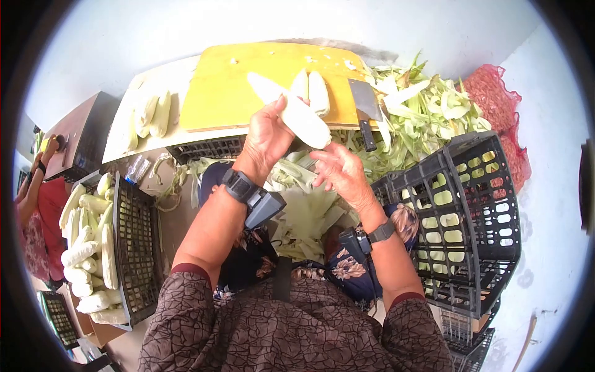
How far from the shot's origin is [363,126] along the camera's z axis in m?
0.476

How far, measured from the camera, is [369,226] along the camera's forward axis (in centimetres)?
31.0

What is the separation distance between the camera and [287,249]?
2.054 feet

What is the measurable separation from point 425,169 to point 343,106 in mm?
285

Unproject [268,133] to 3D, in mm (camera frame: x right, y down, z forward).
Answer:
(-52, -77, 265)

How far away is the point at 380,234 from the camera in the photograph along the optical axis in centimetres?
30.3

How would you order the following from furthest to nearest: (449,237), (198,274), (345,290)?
(449,237)
(345,290)
(198,274)

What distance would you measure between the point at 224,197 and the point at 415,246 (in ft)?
1.719

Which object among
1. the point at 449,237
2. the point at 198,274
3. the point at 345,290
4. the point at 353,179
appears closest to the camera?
the point at 198,274

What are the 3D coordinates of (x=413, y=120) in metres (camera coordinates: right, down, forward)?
(0.320, -0.194, 0.470)

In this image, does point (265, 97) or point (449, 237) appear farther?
point (449, 237)

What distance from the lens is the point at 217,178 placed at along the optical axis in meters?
0.295

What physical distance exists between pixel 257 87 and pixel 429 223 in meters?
0.554

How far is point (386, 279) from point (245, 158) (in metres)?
0.322

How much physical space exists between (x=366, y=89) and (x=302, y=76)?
0.235 meters

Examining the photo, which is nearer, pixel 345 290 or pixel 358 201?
pixel 358 201

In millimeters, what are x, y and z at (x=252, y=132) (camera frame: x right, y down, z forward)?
(-75, -78, 262)

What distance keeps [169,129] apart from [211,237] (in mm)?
373

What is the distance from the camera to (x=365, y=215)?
309 millimetres

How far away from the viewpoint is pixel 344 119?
0.493m

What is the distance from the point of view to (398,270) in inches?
11.64

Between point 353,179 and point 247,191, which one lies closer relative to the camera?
point 247,191

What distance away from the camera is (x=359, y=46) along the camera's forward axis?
60.8 centimetres
